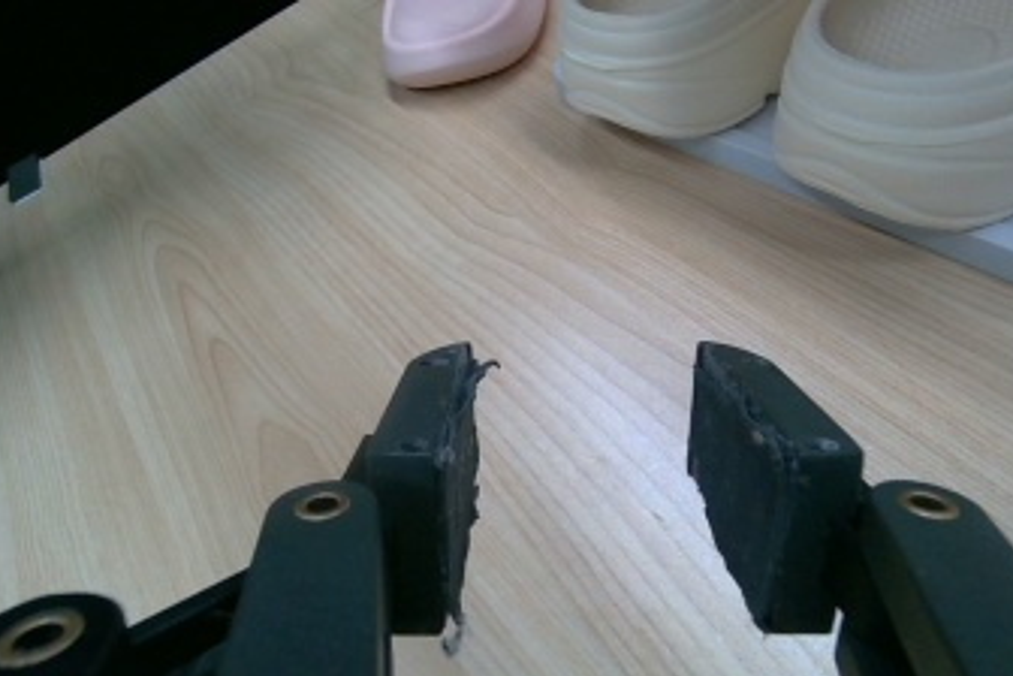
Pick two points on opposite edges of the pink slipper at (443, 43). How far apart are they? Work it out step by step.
Actual size ≈ 7.6 cm
Opposite edges: (384, 43), (532, 43)
Size in pixels = 532 - 384 = 148 px
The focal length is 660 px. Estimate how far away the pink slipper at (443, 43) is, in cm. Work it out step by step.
Depth = focal length × actual size / size in pixels = 660 × 7.6 / 148 = 33.9 cm
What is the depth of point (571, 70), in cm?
25.3
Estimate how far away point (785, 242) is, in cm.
23.4
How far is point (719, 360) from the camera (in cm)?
9.7
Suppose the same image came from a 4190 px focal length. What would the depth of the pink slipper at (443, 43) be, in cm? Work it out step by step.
Depth = focal length × actual size / size in pixels = 4190 × 7.6 / 148 = 215.2 cm
